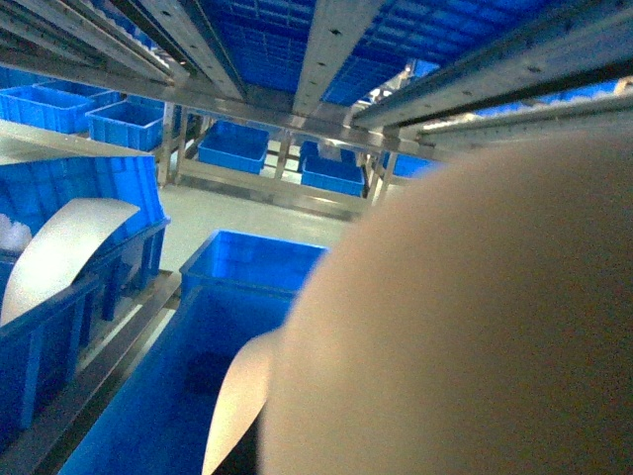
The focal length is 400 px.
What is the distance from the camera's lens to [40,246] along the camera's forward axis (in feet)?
1.74

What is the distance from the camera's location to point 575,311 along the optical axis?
0.05 m

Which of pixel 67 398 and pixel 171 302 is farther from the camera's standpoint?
pixel 171 302

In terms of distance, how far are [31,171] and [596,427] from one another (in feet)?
2.33

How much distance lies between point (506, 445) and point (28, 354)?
51.8 cm

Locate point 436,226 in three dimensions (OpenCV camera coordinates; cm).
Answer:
(1.7, -0.3, 6.1)

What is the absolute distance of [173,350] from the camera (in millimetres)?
453

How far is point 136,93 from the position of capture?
0.84m

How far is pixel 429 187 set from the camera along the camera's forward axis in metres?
0.07

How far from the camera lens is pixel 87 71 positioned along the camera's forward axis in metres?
0.83

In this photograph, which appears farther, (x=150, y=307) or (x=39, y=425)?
(x=150, y=307)

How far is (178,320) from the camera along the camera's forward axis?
488mm

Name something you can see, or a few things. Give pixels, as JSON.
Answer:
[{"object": "tray", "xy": [267, 262]}]

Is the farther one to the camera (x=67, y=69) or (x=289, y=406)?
(x=67, y=69)

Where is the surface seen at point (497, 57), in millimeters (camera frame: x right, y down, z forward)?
(135, -147, 310)

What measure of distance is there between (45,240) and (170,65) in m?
0.45

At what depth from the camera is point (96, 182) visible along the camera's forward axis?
0.66m

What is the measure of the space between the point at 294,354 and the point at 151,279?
0.96 m
